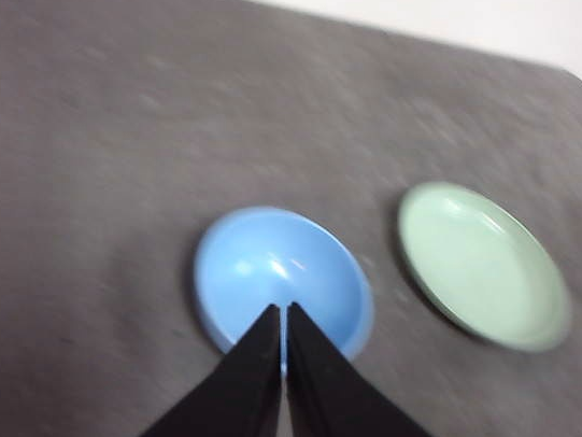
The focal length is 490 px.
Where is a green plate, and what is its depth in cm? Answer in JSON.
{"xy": [483, 266], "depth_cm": 53.6}
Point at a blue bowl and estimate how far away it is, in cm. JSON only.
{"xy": [282, 281], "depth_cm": 40.9}
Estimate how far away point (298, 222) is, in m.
0.406
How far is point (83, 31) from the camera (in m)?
0.538
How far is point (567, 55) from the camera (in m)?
1.056
